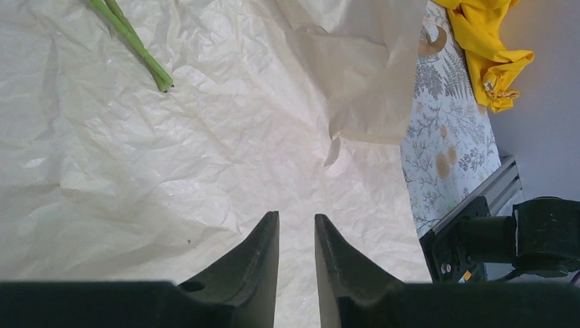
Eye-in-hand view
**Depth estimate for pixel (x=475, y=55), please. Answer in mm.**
578 mm

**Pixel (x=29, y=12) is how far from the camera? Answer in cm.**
19.9 cm

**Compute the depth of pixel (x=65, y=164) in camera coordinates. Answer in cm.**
19.1 cm

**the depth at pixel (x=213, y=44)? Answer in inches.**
10.4 in

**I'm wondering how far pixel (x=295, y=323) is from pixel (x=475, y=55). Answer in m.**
0.540 m

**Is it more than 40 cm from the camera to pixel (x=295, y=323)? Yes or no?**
no

